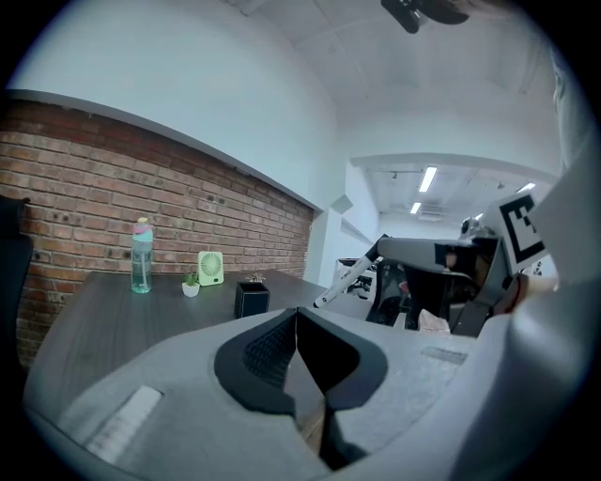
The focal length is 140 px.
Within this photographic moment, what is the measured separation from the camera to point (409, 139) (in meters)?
1.148

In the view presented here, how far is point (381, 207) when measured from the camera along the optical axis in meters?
5.061

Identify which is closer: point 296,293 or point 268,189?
point 296,293

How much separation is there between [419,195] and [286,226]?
4922 millimetres

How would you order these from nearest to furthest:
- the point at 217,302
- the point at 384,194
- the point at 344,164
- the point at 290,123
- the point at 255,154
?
1. the point at 217,302
2. the point at 255,154
3. the point at 290,123
4. the point at 344,164
5. the point at 384,194

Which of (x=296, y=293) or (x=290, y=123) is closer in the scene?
(x=296, y=293)

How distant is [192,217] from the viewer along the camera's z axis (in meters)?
0.662

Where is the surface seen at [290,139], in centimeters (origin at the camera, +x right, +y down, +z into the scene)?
(-6.6, -79.5, 100.5)

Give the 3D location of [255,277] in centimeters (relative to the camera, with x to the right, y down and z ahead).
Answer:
(-22.1, 20.3, 70.1)

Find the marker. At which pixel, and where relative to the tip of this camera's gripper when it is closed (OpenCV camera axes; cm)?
(340, 283), offset (4.4, 0.3, 6.1)

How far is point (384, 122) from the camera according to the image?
4.306 ft

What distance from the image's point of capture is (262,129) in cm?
78.4

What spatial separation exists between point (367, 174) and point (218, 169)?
3.652 meters

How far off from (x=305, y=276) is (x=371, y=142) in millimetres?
1803

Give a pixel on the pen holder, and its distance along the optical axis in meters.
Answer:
(252, 300), 0.389 meters

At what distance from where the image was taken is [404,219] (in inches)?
185.40

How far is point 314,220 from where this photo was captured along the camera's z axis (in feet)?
5.371

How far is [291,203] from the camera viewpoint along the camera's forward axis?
1.316 m

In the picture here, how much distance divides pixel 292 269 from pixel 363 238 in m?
2.946
